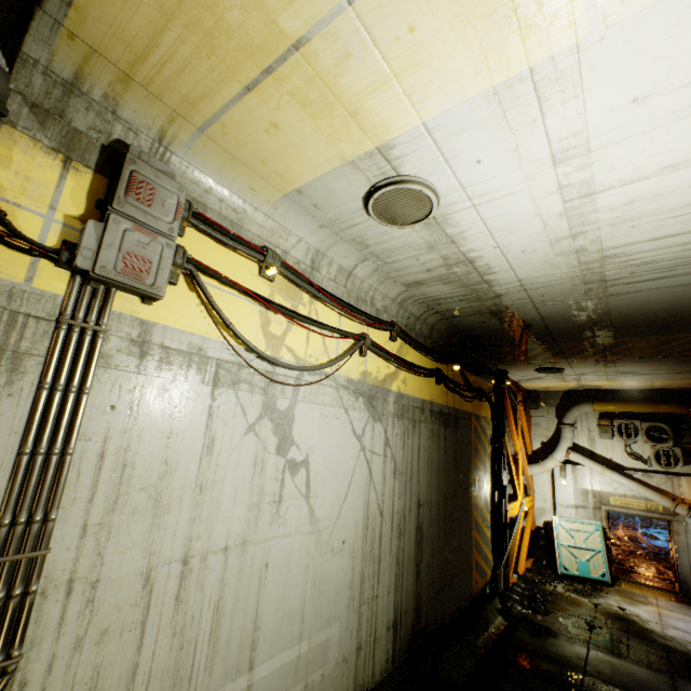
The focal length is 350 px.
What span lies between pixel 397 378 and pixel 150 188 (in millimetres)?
4856

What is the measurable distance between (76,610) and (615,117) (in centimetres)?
559

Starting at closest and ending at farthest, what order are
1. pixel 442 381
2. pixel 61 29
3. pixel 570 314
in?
pixel 61 29, pixel 570 314, pixel 442 381

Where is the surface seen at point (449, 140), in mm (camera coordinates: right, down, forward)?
(935, -1837, 3102)

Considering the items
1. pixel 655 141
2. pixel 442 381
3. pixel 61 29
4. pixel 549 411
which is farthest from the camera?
pixel 549 411

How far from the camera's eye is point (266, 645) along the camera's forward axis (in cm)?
378

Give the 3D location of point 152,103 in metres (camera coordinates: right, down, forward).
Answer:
(-1.65, -2.08, 2.96)

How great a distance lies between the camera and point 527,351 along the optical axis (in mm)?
9625

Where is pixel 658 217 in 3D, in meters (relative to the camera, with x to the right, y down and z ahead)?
(3.48, -1.43, 3.85)

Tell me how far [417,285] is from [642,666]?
10099mm

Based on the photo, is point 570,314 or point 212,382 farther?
point 570,314

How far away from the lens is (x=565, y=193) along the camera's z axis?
3.62 meters

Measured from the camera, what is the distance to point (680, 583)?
39.4ft

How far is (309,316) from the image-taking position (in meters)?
4.77

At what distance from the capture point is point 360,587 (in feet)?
16.8

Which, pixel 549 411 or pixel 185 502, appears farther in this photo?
pixel 549 411

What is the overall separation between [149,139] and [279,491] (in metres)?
3.87

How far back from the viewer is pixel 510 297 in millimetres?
6242

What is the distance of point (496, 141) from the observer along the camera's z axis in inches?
121

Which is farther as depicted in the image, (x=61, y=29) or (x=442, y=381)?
(x=442, y=381)

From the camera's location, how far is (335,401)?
5.05 metres

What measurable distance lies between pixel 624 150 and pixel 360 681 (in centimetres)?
717

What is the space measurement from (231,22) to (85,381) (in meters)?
2.78
